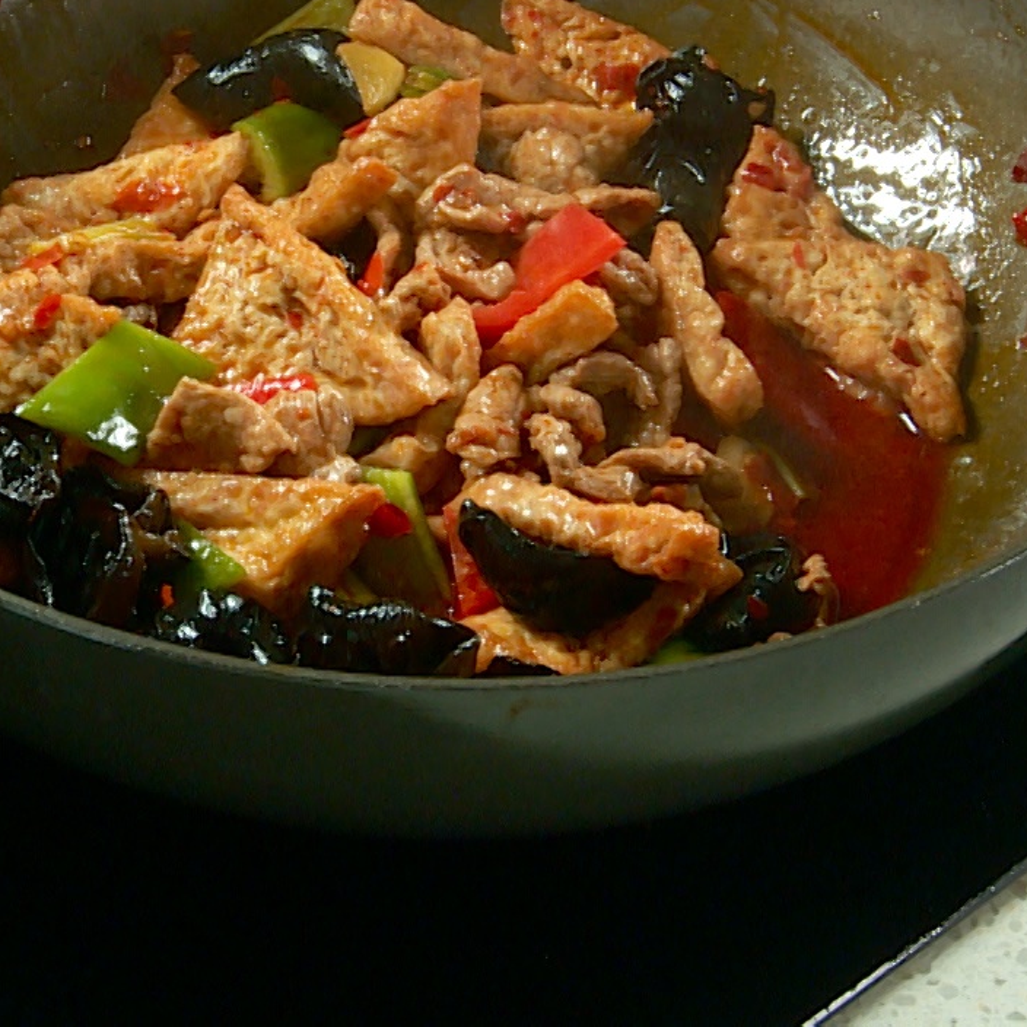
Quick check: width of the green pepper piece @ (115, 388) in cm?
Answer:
2.4
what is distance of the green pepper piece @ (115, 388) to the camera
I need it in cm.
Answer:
71.0
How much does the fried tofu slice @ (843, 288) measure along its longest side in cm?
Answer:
6.4
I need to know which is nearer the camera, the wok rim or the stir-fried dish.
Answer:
wok rim
